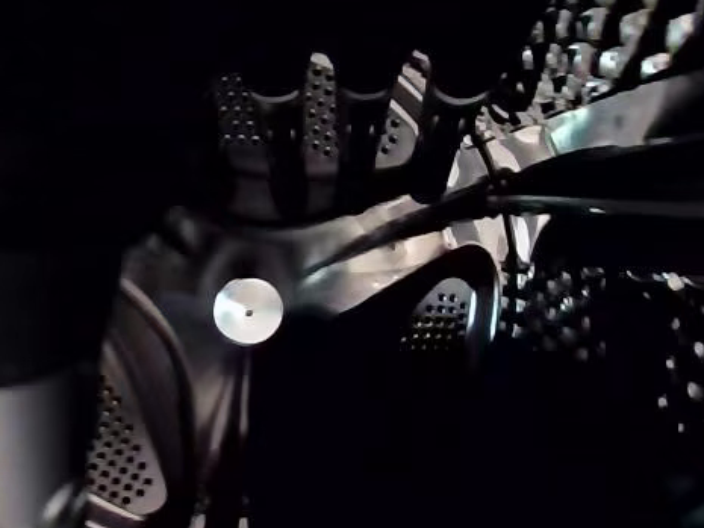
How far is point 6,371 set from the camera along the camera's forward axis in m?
0.067

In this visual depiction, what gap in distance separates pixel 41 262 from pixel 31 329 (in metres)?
0.012

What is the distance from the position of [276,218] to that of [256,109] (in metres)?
0.138

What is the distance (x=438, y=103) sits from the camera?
110 mm

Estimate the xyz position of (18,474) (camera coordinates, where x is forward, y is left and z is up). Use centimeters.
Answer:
(7.8, 5.6, -3.6)

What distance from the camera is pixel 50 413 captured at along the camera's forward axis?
76mm

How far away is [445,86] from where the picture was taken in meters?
0.103

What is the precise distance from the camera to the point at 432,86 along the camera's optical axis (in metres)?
0.107

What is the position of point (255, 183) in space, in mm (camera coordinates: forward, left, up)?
(240, 48, 39)

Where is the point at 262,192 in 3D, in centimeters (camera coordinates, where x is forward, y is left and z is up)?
(24.2, 4.5, 3.5)

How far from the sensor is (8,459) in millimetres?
75

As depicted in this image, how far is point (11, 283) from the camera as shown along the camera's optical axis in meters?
0.060

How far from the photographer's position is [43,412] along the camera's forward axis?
0.244 feet

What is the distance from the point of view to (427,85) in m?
0.109
